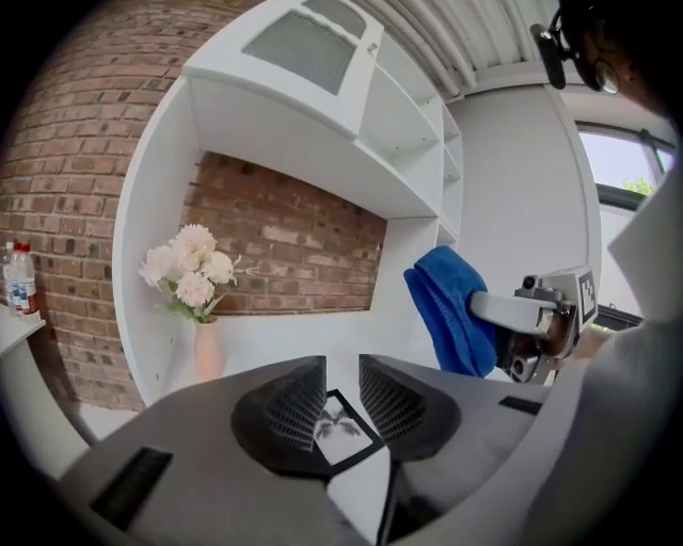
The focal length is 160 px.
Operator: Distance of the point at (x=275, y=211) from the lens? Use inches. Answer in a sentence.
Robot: Along the camera's viewing axis, the point at (x=275, y=211) is 19.0 in out.
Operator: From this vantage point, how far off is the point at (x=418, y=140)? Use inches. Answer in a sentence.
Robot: In this image, the depth of the point at (x=418, y=140) is roughly 20.0 in.
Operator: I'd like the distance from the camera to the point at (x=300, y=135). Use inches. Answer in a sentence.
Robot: Judging by eye, the point at (x=300, y=135) is 9.8 in from the camera.
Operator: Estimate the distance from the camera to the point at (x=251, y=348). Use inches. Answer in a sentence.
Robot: In this image, the depth of the point at (x=251, y=348) is roughly 15.3 in.
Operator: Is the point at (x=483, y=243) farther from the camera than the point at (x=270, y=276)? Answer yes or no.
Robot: yes
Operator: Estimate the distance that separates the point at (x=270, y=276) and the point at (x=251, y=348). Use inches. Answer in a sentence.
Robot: A straight line from the point at (x=270, y=276) to the point at (x=251, y=348) would be 9.1 in long.
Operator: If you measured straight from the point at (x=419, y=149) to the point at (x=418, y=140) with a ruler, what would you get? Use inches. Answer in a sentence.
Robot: Measured in 3D, the distance from the point at (x=419, y=149) to the point at (x=418, y=140) is 1.6 in.
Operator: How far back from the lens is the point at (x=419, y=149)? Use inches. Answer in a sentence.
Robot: From where the picture was taken, the point at (x=419, y=149) is about 21.3 in away.
